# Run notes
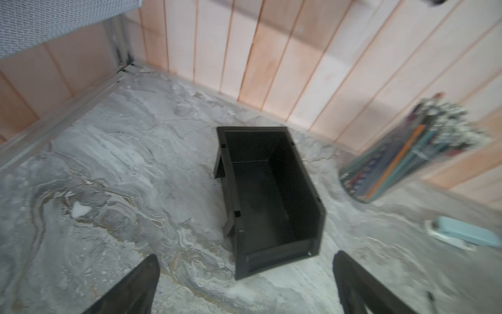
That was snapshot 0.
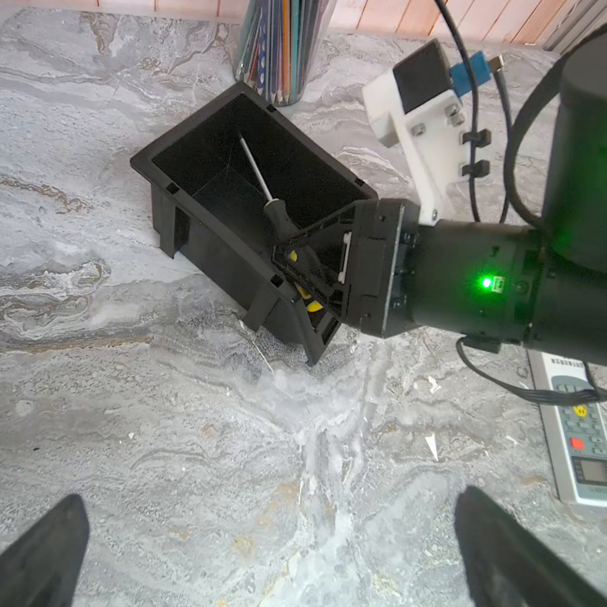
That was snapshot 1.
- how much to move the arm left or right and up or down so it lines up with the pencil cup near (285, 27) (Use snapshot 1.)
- Right: 1.7 cm, up: 14.2 cm
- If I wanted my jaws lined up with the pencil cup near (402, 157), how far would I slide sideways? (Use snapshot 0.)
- Right: 24.1 cm
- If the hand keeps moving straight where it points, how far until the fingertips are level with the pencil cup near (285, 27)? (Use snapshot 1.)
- 35.7 cm
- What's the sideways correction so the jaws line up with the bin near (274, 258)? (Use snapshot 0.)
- Right: 3.6 cm
